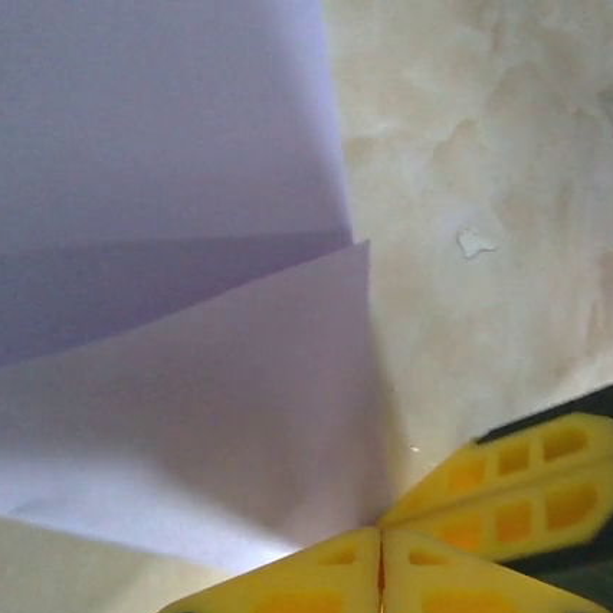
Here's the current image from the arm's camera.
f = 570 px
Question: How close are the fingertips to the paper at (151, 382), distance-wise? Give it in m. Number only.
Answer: 0.048

